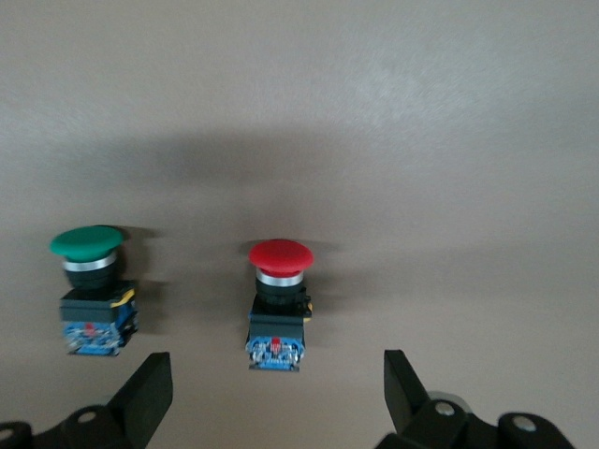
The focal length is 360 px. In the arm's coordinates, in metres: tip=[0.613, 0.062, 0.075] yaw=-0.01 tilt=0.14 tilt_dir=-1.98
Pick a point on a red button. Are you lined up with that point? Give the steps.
Red button: pixel (279, 257)
Where the gripper would land: (287, 303)
Gap right in the picture ≈ -0.004 m
Gap up in the picture ≈ 0.028 m
Picture right, in the arm's axes = (cos(yaw), sin(yaw)) = (cos(-0.01), sin(-0.01)) = (1.000, -0.010)
Picture up, in the arm's axes = (-sin(yaw), cos(yaw)) = (0.010, 1.000)
Move = gap right × picture right + gap up × picture up = -0.004 × (1.000, -0.010) + 0.028 × (0.010, 1.000) = (-0.004, 0.028) m
Goal = tip + move = (0.613, 0.062) + (-0.004, 0.028) = (0.609, 0.090) m
Length of the move = √((-0.004)² + 0.028²) = 0.028 m
Lined up (within 0.02 m)? 0.028 ≥ 0.02, so no
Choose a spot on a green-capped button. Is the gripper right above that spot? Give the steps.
Green-capped button: pixel (88, 243)
Where the gripper would land: (287, 303)
Gap right in the picture ≈ -0.117 m
Gap up in the picture ≈ 0.037 m
Picture right, in the arm's axes = (cos(yaw), sin(yaw)) = (cos(-0.01), sin(-0.01)) = (1.000, -0.010)
Picture up, in the arm's axes = (-sin(yaw), cos(yaw)) = (0.010, 1.000)
Move = gap right × picture right + gap up × picture up = -0.117 × (1.000, -0.010) + 0.037 × (0.010, 1.000) = (-0.117, 0.038) m
Goal = tip + move = (0.613, 0.062) + (-0.117, 0.038) = (0.496, 0.100) m
Length of the move = √((-0.117)² + 0.038²) = 0.123 m
Lined up (within 0.02 m)? 0.123 ≥ 0.02, so no
